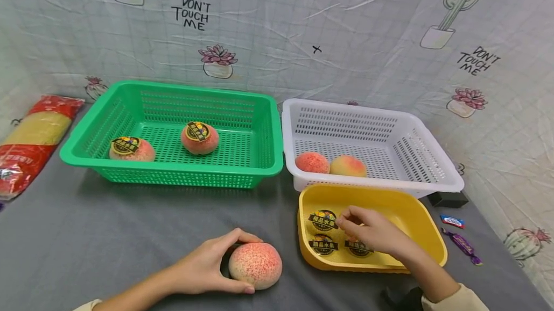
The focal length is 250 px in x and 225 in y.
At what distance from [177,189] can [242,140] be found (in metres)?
0.202

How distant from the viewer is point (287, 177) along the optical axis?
0.562 meters

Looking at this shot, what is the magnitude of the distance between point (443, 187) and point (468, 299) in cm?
24.3

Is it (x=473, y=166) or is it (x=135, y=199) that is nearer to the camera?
(x=135, y=199)

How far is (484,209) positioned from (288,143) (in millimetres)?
507

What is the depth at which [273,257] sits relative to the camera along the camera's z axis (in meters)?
0.353

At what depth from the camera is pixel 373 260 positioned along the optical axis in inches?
17.40

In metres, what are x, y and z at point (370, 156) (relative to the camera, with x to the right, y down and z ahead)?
(0.244, 0.003, 0.662)

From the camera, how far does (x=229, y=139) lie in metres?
0.607

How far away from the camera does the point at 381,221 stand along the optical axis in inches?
14.31

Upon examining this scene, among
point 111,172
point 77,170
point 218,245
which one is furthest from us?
point 77,170

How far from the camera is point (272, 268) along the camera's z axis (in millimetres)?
344

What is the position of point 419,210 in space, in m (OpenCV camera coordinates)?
(0.262, 0.113, 0.464)

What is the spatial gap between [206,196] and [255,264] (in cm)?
19.6

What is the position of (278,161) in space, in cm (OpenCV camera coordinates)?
(0.2, 1.2, 44.5)

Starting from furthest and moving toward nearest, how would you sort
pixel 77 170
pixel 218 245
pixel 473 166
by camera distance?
pixel 473 166 → pixel 77 170 → pixel 218 245

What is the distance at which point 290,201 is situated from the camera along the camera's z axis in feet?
1.676

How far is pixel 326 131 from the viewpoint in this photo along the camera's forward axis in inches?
25.57

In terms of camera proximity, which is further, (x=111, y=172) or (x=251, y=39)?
(x=251, y=39)

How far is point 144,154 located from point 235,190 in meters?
0.185

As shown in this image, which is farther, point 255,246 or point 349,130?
point 349,130

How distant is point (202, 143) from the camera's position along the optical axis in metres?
0.513

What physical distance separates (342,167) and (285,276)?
25.1 cm
